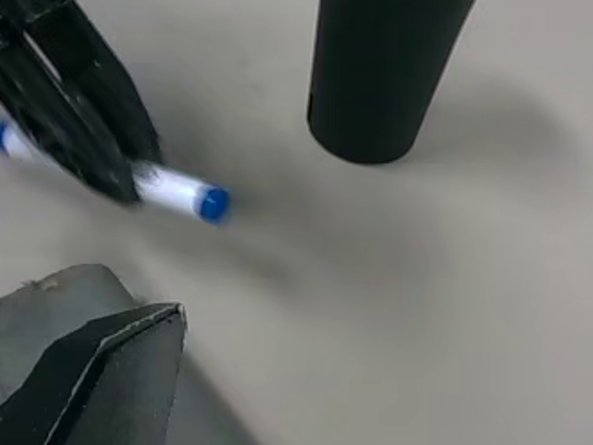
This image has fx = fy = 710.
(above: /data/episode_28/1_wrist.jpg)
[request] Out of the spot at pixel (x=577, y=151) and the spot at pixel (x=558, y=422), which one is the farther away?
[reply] the spot at pixel (x=577, y=151)
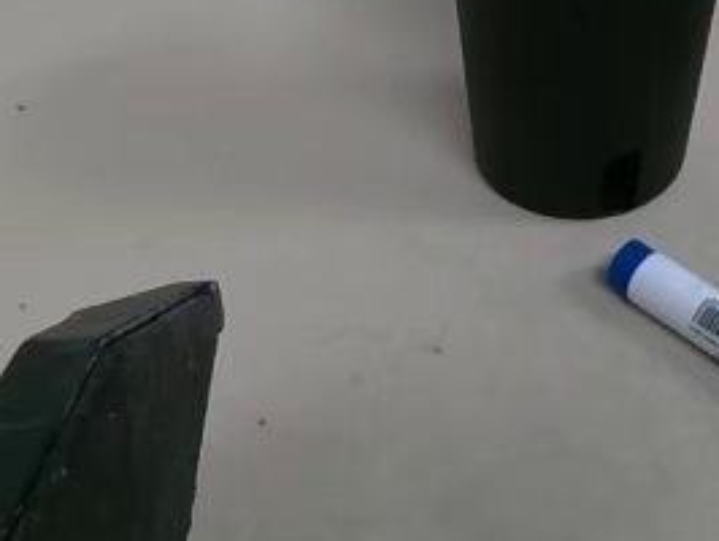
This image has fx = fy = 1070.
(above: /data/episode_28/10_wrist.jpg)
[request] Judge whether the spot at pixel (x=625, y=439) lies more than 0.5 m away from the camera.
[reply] no
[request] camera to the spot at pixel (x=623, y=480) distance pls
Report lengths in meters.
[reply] 0.229 m
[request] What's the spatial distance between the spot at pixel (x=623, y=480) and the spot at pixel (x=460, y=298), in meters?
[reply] 0.062 m
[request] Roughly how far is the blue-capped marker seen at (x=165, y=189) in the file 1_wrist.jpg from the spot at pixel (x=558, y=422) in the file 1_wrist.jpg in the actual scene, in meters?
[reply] 0.177 m
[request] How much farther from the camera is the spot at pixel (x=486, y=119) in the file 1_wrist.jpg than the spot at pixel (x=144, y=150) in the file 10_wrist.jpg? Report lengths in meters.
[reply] 0.088 m
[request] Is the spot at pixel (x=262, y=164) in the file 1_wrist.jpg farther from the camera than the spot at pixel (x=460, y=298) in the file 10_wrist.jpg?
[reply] yes
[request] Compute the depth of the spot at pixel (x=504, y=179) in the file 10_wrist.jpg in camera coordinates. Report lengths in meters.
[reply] 0.282 m
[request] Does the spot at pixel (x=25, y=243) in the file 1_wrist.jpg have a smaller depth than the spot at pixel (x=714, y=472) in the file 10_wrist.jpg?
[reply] no
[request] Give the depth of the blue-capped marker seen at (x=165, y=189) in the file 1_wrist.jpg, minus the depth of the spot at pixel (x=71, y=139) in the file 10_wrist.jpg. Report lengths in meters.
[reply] -0.054 m
